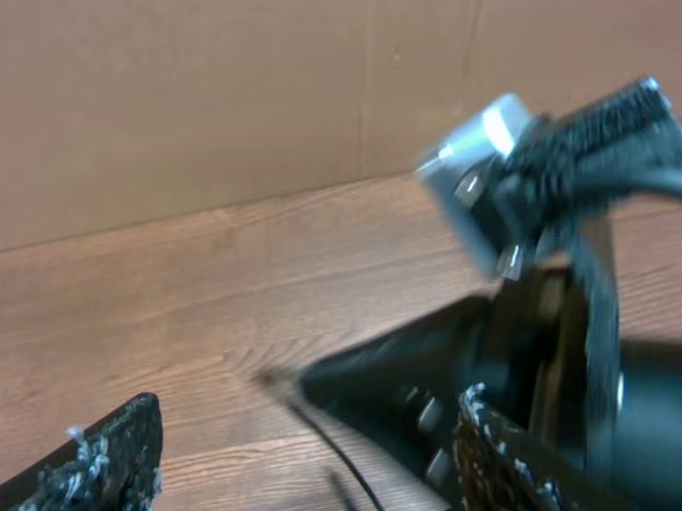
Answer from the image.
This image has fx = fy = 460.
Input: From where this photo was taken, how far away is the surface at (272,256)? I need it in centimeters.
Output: approximately 70.9 centimeters
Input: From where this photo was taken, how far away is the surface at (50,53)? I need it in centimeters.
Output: approximately 49.7 centimeters
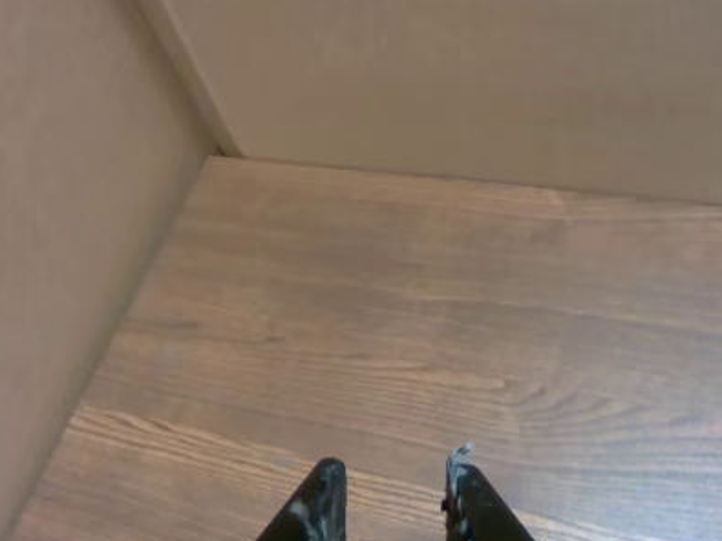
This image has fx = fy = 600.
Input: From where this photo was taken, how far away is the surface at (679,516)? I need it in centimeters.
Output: approximately 50.1 centimeters
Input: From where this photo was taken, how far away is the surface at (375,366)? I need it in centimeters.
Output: approximately 64.7 centimeters
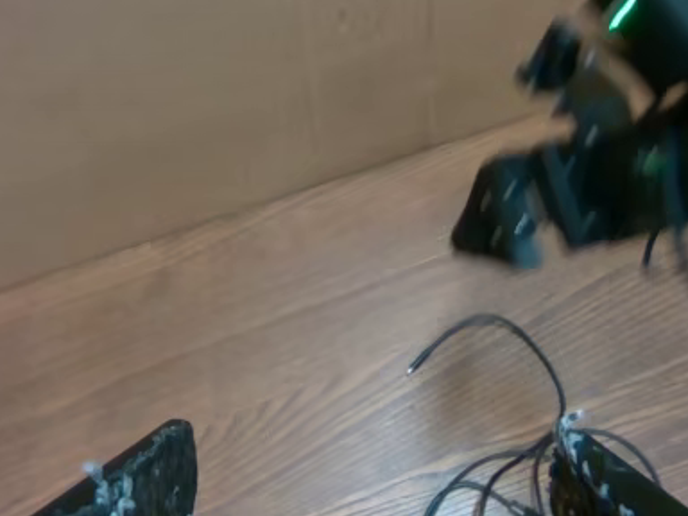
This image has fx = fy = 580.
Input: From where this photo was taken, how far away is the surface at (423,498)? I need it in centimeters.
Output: approximately 55.7 centimeters
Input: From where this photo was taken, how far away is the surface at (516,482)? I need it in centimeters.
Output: approximately 55.4 centimeters
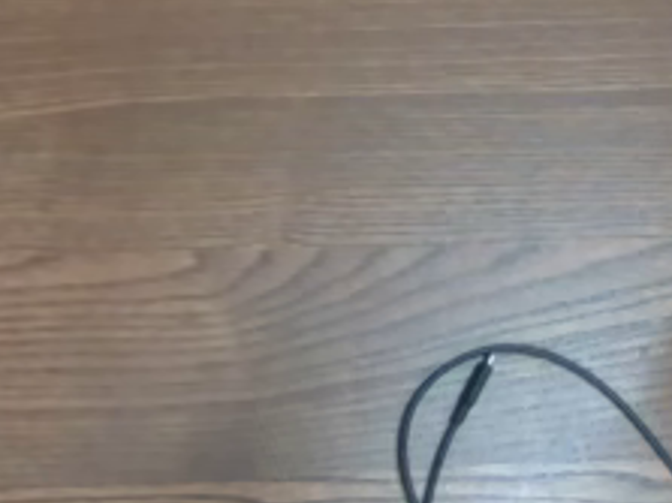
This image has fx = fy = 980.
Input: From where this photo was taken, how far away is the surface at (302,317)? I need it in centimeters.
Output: approximately 53.2 centimeters
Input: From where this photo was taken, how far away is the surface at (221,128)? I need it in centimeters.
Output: approximately 56.4 centimeters
